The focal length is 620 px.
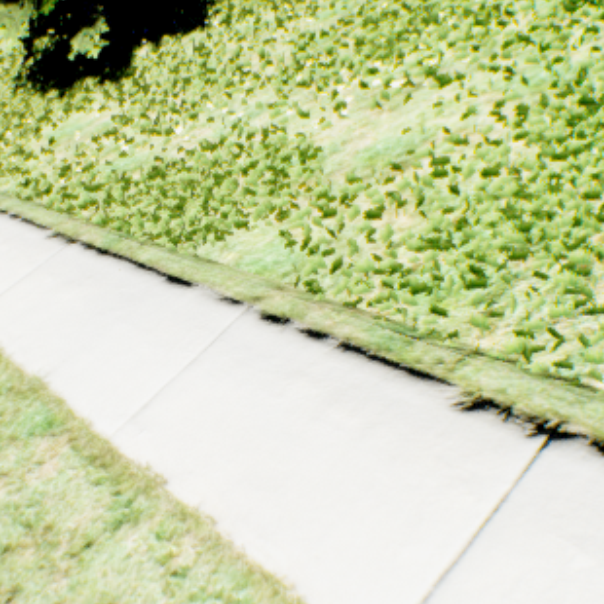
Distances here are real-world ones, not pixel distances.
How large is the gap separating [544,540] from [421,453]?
0.56 meters

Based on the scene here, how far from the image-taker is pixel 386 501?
2632 mm

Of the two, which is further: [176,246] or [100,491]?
[176,246]

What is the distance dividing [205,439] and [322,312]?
1.01 meters

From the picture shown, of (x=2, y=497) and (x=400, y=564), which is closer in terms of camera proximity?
(x=400, y=564)

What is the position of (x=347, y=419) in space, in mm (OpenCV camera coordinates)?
(192, 556, 2999)

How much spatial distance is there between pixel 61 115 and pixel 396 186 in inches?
225

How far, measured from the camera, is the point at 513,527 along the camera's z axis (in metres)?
2.45

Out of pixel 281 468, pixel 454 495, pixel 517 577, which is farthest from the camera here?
pixel 281 468

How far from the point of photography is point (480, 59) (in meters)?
5.83

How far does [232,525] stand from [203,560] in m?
0.20

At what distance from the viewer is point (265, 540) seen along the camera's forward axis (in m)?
2.60

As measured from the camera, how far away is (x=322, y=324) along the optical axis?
3.54 meters

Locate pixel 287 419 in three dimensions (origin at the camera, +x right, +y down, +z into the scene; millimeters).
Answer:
(-88, 581, 3080)

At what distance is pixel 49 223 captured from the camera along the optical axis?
558 cm

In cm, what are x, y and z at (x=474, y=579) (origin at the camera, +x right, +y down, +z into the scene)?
(58, 98, 233)

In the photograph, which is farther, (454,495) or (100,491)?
(100,491)

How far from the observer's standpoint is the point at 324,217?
4537 millimetres

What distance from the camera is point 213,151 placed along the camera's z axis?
5.96m

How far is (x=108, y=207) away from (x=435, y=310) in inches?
136

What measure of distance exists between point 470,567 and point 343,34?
6245 mm

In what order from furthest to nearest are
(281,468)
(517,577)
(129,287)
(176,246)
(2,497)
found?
1. (176,246)
2. (129,287)
3. (2,497)
4. (281,468)
5. (517,577)

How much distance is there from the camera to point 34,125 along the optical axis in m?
8.36
